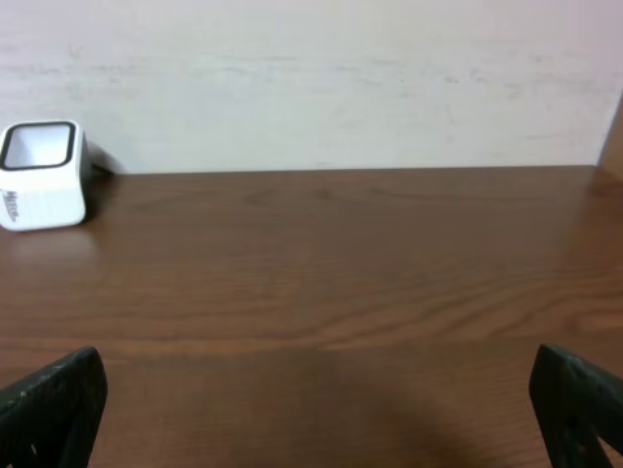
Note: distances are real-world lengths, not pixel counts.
Q1. Straight-line distance, pixel (339, 43) to pixel (339, 315)? A rough figure will do. Use a full sentence.
A1. Measured point to point, pixel (339, 43) and pixel (339, 315) are 349 mm apart.

Q2. Straight-line distance, pixel (332, 76) to pixel (125, 430)? A rough figure will do. Use a full sentence.
A2. Measured point to point, pixel (332, 76) and pixel (125, 430) are 453 mm apart.

Q3. Straight-line distance, pixel (218, 402) to pixel (153, 126)? A rough figure will do. Use a full sentence.
A3. Measured point to point, pixel (218, 402) and pixel (153, 126) are 399 mm apart.

Q4. Is pixel (218, 402) more than 200 mm from where the picture was taken?
A4. Yes

